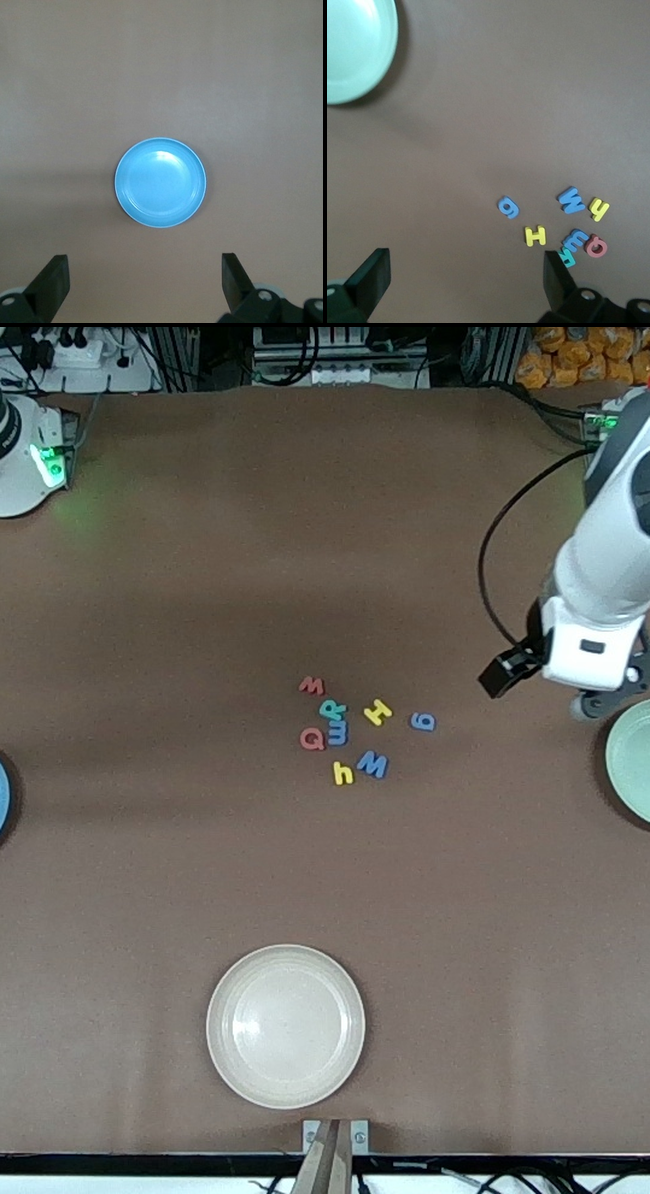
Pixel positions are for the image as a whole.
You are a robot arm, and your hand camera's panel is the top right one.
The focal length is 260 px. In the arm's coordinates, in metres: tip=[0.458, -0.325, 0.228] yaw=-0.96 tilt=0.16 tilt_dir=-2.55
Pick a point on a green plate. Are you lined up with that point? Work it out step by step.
Green plate: pixel (327, 46)
Going straight down, the gripper lands at: (477, 167)
Gap right in the picture ≈ -0.193 m
Gap up in the picture ≈ 0.172 m
Picture right, in the arm's axes = (cos(yaw), sin(yaw)) = (cos(-0.96), sin(-0.96)) = (0.574, -0.819)
Picture up, in the arm's axes = (-sin(yaw), cos(yaw)) = (0.819, 0.574)
Move = gap right × picture right + gap up × picture up = -0.193 × (0.574, -0.819) + 0.172 × (0.819, 0.574) = (0.030, 0.257) m
New position = tip + move = (0.458, -0.325) + (0.030, 0.257) = (0.488, -0.068) m
Distance to move = √(0.030² + 0.257²) = 0.259 m
Lined up (within 0.02 m)? 0.259 ≥ 0.02, so no
